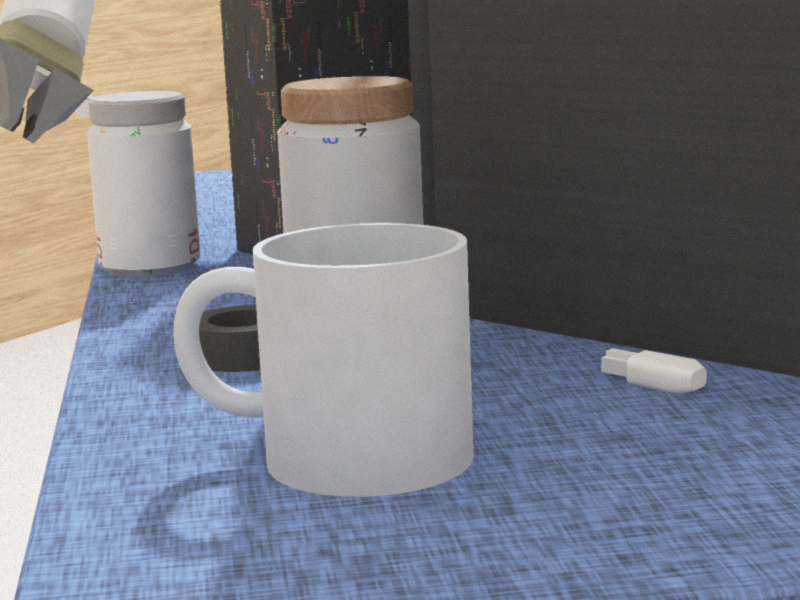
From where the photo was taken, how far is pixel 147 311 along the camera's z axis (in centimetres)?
81.4

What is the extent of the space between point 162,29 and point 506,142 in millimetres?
4261

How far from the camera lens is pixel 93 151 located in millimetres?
884

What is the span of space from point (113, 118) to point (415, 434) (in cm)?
40.9

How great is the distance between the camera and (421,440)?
53.5 cm

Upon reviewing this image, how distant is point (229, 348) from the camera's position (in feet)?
2.268

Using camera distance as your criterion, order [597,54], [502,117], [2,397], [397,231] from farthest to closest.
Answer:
[2,397] → [502,117] → [597,54] → [397,231]

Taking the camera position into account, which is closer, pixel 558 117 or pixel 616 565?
pixel 616 565

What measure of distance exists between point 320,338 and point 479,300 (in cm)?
25.1

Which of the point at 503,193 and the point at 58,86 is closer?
the point at 503,193

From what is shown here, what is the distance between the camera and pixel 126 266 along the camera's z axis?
89.0cm

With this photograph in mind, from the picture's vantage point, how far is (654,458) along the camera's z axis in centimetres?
56.0

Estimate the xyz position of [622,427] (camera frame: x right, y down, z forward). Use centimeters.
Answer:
(8.8, 5.1, 59.6)

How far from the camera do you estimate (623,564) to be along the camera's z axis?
469mm

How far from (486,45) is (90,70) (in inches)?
158.98

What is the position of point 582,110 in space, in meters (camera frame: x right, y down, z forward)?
(0.085, -0.088, 0.698)

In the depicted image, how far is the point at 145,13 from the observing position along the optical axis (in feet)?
15.640
